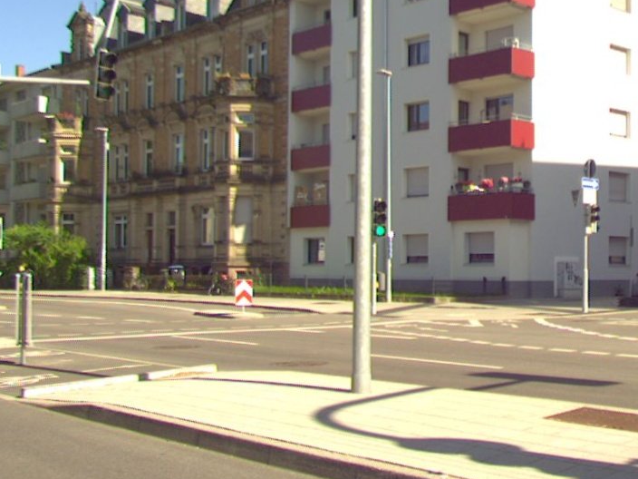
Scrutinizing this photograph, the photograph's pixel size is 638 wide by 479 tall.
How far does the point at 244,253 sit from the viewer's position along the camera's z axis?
45.5 meters

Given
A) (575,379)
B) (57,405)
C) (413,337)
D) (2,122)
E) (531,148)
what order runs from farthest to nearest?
(2,122)
(531,148)
(413,337)
(575,379)
(57,405)

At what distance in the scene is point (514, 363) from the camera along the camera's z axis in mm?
13949

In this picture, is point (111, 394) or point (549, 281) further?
point (549, 281)

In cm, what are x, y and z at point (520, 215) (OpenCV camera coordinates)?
(777, -92, 3419)

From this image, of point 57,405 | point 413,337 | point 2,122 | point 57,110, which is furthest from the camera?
point 2,122

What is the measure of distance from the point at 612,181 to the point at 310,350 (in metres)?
25.3

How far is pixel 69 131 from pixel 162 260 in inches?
544

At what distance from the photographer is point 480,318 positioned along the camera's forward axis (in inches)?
1061

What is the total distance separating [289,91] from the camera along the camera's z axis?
45.4 m

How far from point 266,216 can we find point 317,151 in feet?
13.1

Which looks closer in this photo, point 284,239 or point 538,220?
point 538,220

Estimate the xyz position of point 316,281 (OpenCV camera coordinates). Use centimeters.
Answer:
(3, 192, 4352)

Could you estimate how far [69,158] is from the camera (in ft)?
200

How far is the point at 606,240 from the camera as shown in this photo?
37.3 metres

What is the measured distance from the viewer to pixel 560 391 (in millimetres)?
10231

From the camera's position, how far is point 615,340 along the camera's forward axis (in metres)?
18.5

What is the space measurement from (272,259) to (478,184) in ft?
42.2

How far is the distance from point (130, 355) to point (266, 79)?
31.6m

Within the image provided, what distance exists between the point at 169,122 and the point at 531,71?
25.2 m

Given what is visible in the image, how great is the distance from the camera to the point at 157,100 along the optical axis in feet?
182

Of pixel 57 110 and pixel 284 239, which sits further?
pixel 57 110

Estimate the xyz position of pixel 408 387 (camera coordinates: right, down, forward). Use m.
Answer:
(1.11, 1.77, 11.10)
